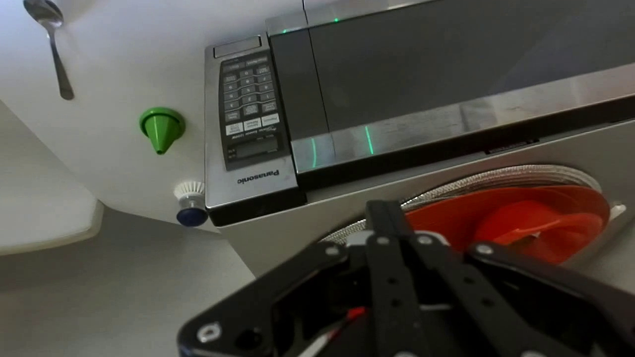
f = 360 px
Exceeds 4 cm in width: the green cone? Reply YES or NO.
Answer: YES.
please estimate depth for the spoon
(Unit: centimetres)
Answer: Approximately 45.5 cm.
The green cone located at (x=161, y=123) is how far from the spoon located at (x=49, y=21) in centimetres?
Answer: Approximately 18.9 cm.
